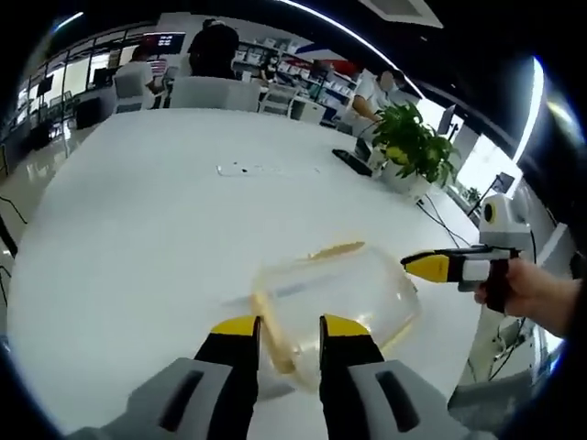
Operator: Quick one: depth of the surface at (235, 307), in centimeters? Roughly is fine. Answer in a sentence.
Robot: In this image, the depth of the surface at (235, 307) is roughly 19 centimeters.
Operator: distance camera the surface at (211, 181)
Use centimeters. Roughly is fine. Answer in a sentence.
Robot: The surface at (211, 181) is at a depth of 33 centimeters.
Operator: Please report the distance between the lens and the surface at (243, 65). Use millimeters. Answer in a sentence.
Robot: The distance between the lens and the surface at (243, 65) is 3506 millimeters.
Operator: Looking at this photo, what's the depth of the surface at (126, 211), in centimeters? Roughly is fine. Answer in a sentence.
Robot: The camera sees the surface at (126, 211) at a depth of 21 centimeters.
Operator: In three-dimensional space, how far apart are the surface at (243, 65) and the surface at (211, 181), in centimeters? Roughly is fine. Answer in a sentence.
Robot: Between the surface at (243, 65) and the surface at (211, 181), the distance is 520 centimeters.
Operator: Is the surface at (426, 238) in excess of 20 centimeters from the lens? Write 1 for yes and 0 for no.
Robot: 1
